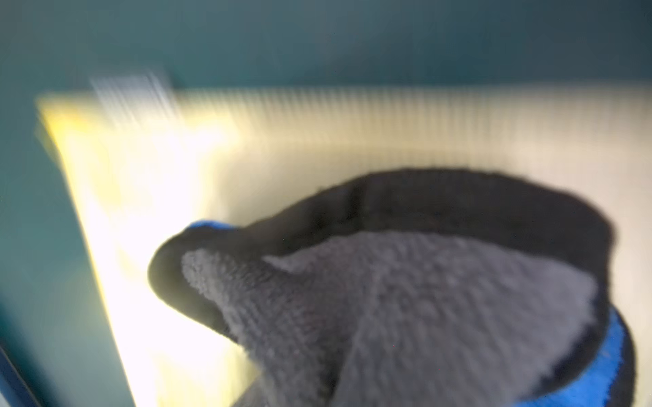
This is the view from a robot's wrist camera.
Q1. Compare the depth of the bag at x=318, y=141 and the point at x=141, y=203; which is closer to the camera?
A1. bag at x=318, y=141

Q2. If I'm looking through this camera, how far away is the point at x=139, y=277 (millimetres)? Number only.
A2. 118

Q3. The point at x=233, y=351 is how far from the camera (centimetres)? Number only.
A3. 11.5

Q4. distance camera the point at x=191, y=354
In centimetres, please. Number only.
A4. 12.5

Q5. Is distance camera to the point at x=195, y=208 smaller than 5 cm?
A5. no

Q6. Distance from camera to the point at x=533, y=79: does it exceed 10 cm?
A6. no

